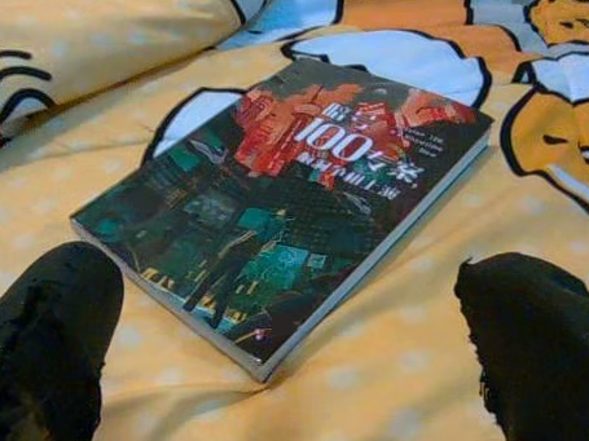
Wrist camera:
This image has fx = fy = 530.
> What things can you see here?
A book, patterned bedding and two gripper fingers.
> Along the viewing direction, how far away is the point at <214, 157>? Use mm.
300mm
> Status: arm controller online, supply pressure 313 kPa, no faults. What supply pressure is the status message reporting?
The reported supply pressure is 313 kPa.
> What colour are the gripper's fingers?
The gripper's fingers are black.
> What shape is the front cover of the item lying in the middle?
Rectangular.
